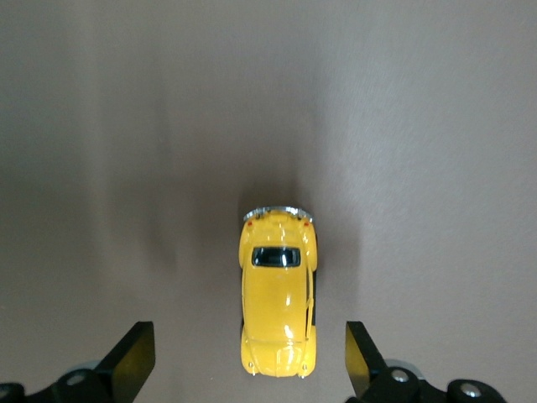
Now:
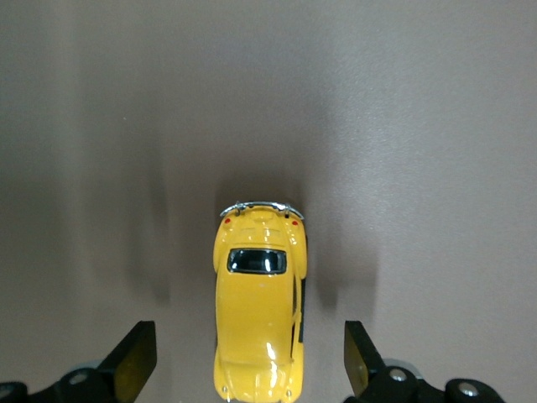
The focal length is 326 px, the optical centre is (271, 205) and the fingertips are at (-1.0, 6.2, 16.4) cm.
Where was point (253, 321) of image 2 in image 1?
[273, 306]
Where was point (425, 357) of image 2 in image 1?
[421, 336]
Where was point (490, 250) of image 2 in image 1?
[476, 244]
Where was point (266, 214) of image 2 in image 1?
[282, 218]
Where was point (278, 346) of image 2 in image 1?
[294, 328]
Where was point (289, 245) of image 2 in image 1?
[302, 243]
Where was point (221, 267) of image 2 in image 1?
[246, 262]
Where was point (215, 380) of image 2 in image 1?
[242, 357]
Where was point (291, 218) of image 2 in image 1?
[303, 220]
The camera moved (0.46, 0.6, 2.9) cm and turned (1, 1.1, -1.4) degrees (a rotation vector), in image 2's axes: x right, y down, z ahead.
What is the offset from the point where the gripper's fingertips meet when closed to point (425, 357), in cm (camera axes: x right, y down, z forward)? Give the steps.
Same point in image 1: (421, 336)
Lens distortion: small
Without the rotation = (421, 336) rotated by (-1, -1.1, 1.4) degrees = (411, 345)
Shift in x = 411 - 425 = -14 px
Pixels from centre = 411 - 271 = 140 px
Depth = (focal length * move right - pixels from centre * move ahead) / shift = (326 * 0.46 - 140 * 2.9) / (-14) = (149.96 - 406) / (-14) = -256.04 / (-14) = 18.3 cm
Right of the camera ≈ 8.8 cm
Down from the camera ≈ 8.6 cm
Offset = (right, down, depth) - fingertips = (8.8, 8.6, 18.3) - (-1.0, 6.2, 16.4) = (9.8, 2.4, 1.9) cm
Between the fingers? no
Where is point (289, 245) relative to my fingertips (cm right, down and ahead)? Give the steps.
Same point in image 1: (302, 243)
Lens distortion: small
Without the rotation = (302, 243) rotated by (-1, -1.1, 1.4) degrees = (295, 249)
Shift in x = 295 - 289 = 6 px, too small to triangulate
Depth ≈ 15.0 cm
Right of the camera = (x - centre x) * depth / focal length = (289 - 271) * 15.0 / 326 = 0.8 cm
Down from the camera = (y - centre y) * depth / focal length = (245 - 205) * 15.0 / 326 = 1.8 cm
Offset = (right, down, depth) - fingertips = (0.8, 1.8, 15.0) - (-1.0, 6.2, 16.4) = (1.8, -4.4, -1.4) cm
Between the fingers? no
